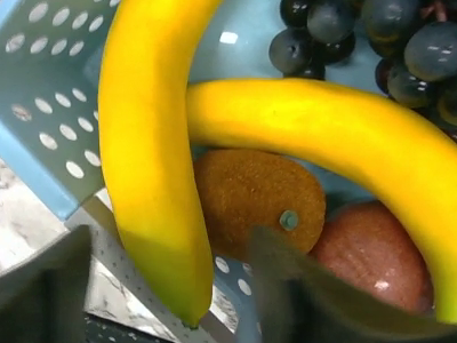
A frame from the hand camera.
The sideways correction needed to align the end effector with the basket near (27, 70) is 0.058 m to the left.
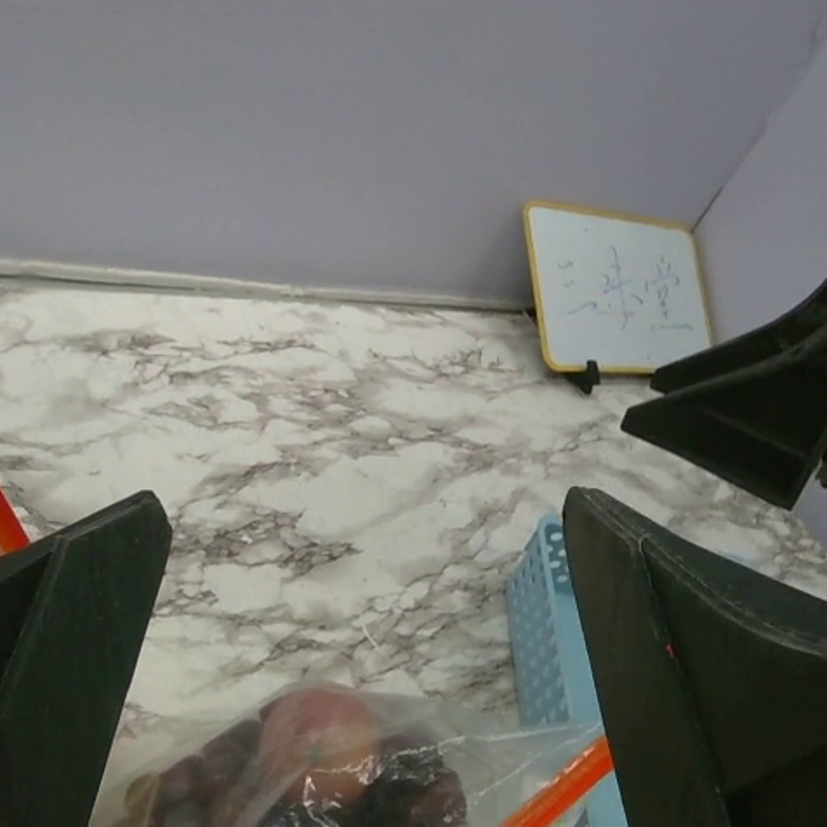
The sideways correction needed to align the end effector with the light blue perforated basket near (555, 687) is 0.110 m to the right.
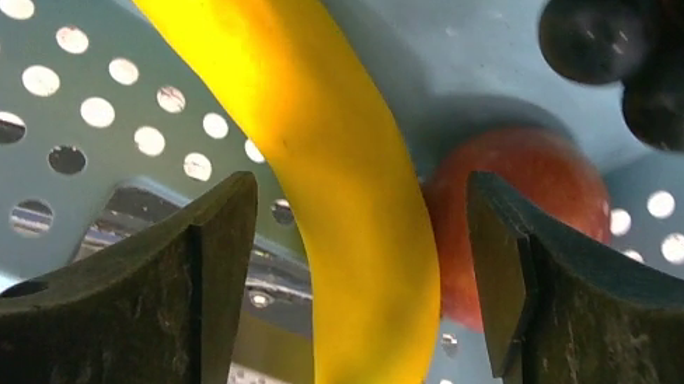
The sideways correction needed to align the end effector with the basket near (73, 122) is 0.072 m to the left.
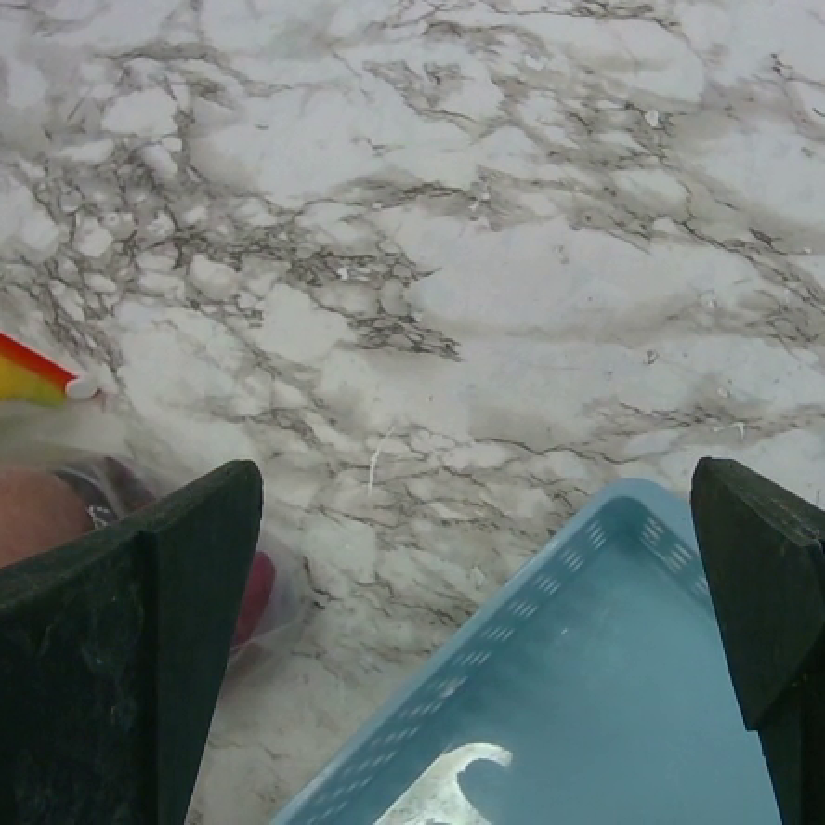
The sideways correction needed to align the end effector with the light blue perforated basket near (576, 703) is 0.039 m to the right.
